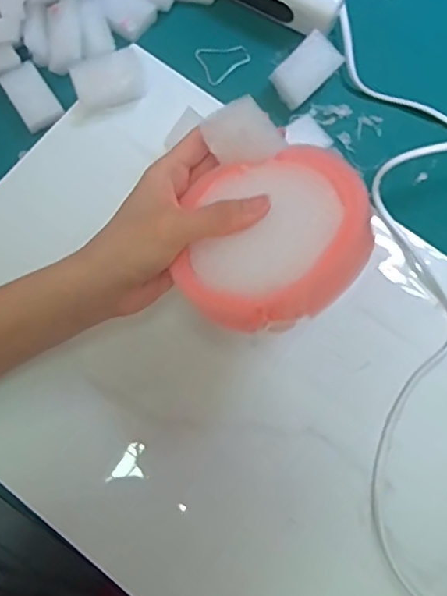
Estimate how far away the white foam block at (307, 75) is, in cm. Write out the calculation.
Opposite edges: (332, 43), (279, 96)
Actual size ≈ 5.6 cm
Apparent size = √((332 − 279)² + (96 − 43)²) = 75 px
Focal length ≈ 580 px
Distance = focal length × actual size ÷ apparent size = 580 × 5.6 ÷ 75 = 43.3 cm
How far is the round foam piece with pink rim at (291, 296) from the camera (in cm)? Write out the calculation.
Opposite edges: (177, 258), (369, 258)
Actual size ≈ 9.9 cm
Apparent size = 369 − 177 = 192 px
Distance = focal length × actual size ÷ apparent size = 580 × 9.9 ÷ 192 = 29.9 cm
